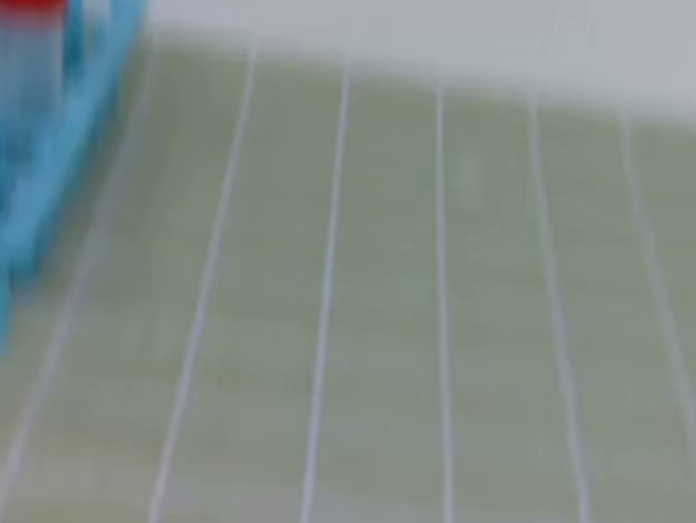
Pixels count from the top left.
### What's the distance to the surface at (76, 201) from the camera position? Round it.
56 centimeters

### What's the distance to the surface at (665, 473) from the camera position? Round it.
47 centimeters

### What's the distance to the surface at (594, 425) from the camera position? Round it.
49 centimeters

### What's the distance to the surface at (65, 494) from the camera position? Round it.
42 centimeters

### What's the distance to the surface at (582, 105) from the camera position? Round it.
69 centimeters

